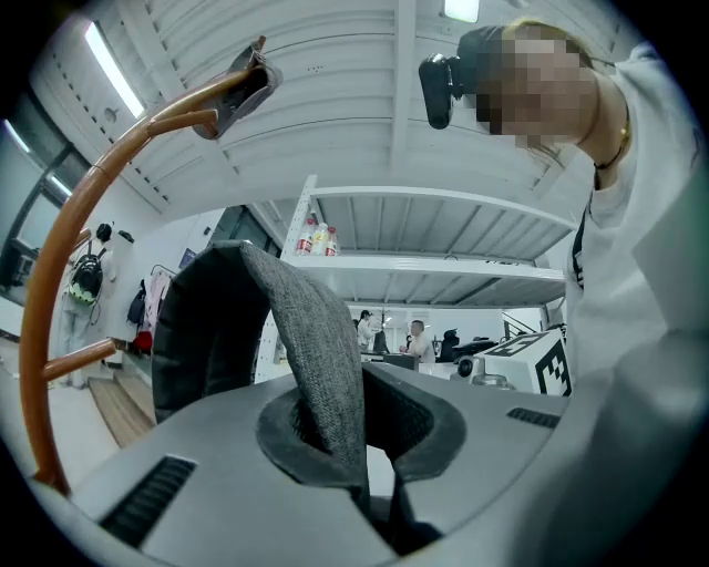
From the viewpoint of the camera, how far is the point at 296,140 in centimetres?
133.9

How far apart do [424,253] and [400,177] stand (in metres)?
1.021

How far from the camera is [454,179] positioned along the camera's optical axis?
1.565 metres

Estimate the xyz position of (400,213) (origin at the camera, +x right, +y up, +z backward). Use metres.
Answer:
(0.277, 0.413, -0.926)

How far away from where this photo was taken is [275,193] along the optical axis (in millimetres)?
1766

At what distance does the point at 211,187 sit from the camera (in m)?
1.699

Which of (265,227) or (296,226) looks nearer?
(296,226)

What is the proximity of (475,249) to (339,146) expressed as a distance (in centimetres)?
159.2

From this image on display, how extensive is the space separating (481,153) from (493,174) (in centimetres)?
33.2

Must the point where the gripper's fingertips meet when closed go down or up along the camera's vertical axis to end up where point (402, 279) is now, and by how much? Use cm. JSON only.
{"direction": "up", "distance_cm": 6.9}

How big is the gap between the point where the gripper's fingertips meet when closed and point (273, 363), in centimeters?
55.0

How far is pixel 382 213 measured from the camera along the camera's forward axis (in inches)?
37.00

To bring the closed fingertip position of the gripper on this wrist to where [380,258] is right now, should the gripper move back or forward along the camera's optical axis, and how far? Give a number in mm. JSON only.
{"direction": "forward", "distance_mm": 512}

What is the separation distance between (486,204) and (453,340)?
2296 millimetres

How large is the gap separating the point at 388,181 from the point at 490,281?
5.151 ft

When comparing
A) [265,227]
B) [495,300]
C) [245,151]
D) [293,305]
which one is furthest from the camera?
[265,227]

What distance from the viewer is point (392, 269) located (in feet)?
1.974

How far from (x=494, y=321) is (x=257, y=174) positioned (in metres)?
4.797

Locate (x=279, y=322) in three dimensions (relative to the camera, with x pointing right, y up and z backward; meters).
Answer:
(-0.029, -0.016, -0.062)

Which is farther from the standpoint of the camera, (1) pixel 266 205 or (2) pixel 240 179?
(1) pixel 266 205

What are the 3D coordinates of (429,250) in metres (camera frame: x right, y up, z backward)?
(0.601, 0.255, -1.250)

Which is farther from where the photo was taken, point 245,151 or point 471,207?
point 245,151

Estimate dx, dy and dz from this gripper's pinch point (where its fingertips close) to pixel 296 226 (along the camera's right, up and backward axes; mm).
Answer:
(-263, 306, -595)

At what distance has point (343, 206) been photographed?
0.904 metres

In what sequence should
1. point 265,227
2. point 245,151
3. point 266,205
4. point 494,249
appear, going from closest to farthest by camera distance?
1. point 494,249
2. point 245,151
3. point 266,205
4. point 265,227

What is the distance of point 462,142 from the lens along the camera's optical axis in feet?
3.844

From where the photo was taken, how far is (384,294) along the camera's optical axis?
0.996 meters
